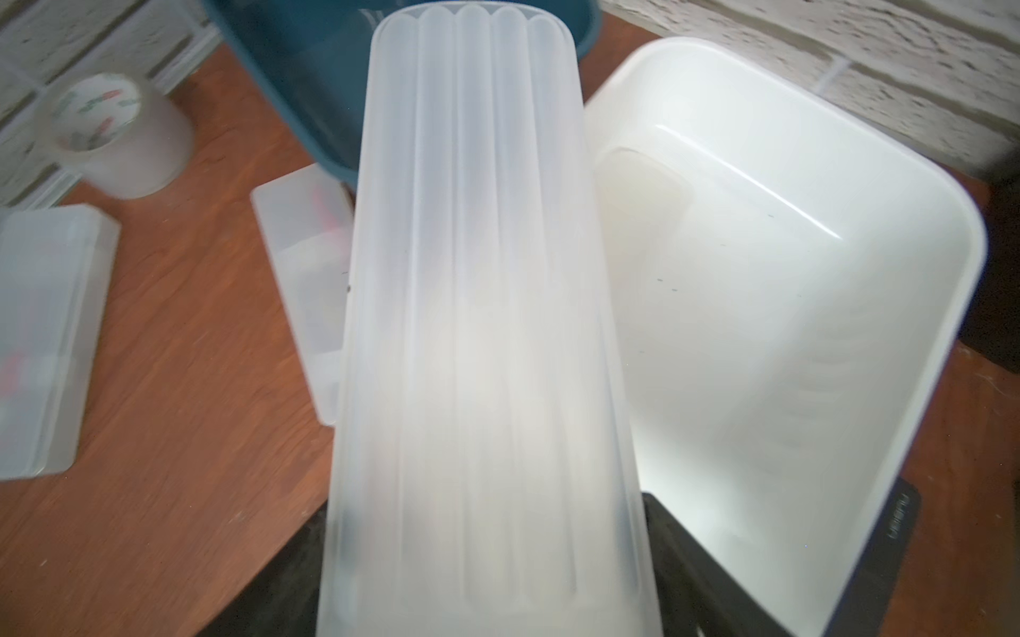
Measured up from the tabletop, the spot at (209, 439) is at 0 mm.
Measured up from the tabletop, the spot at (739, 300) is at 16 mm.
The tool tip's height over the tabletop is 174 mm.
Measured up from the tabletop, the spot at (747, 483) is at 17 mm.
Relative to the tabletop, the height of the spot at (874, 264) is 37 mm.
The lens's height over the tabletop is 280 mm.
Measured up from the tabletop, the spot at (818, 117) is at 78 mm.
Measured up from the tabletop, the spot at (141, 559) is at 0 mm.
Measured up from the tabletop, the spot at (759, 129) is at 57 mm.
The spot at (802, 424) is 27 mm above the tabletop.
